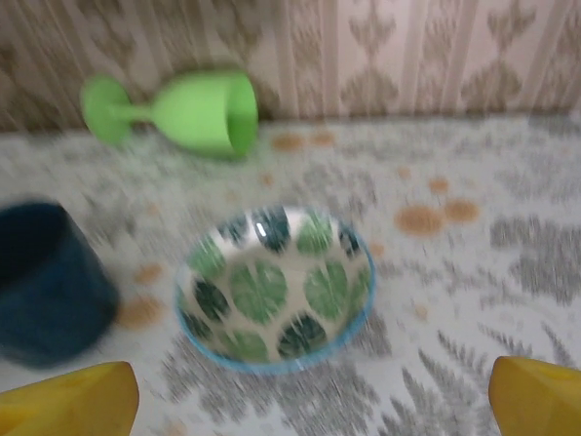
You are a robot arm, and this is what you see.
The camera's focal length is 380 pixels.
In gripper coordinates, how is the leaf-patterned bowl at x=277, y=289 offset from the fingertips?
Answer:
2.3 centimetres to the left, 8.5 centimetres down, 17.0 centimetres forward.
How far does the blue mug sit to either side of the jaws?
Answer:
15.2 centimetres to the left.
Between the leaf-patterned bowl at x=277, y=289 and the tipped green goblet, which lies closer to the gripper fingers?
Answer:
The leaf-patterned bowl.
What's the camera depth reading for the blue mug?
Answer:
21.6 centimetres.
